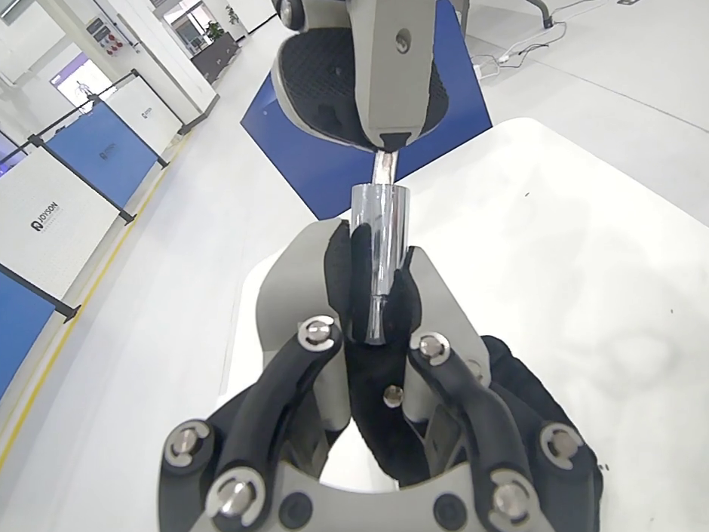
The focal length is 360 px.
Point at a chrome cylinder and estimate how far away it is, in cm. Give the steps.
Location: (380, 204)
Opposite edges: (353, 247), (406, 249)
Size in pixels = √((406 − 353)² + (249 − 247)²) = 53 px
Actual size ≈ 1.6 cm
Depth = focal length × actual size / size in pixels = 360 × 1.6 / 53 = 10.9 cm
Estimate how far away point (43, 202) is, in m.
3.06
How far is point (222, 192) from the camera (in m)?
3.00
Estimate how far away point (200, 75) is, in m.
5.94
